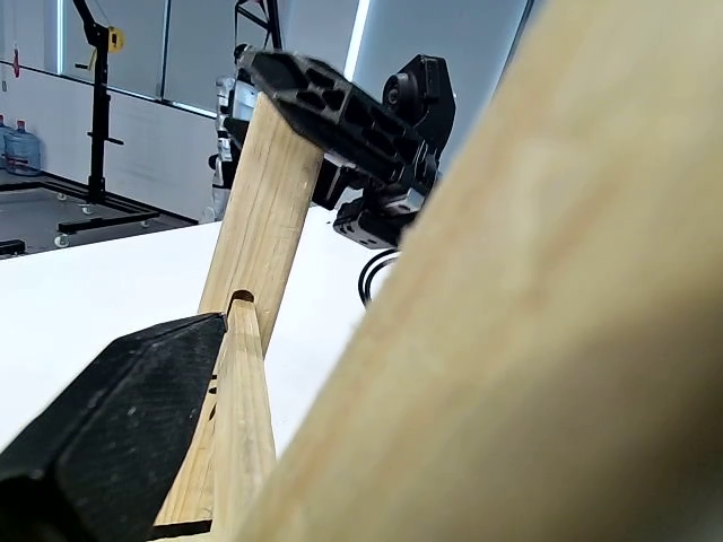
what depth is the point at (173, 247) at
=> In this image, the depth of the point at (173, 247) is roughly 58.3cm.
How far is the point at (395, 398) from where the picture was taken?
=> The scene depth at the point at (395, 398) is 6.1cm.
Estimate the camera's range to the point at (696, 268).
=> The point at (696, 268) lies at roughly 4.7cm from the camera.
Is it more than 3cm from the camera to the point at (449, 401)? (Y/N)
=> Y.
What's the distance to the point at (165, 342) from the camera position?
=> Looking through the camera, the point at (165, 342) is about 7.0cm away.
Check: the point at (691, 514) nearer than 9cm to camera? (Y/N)
=> Y.
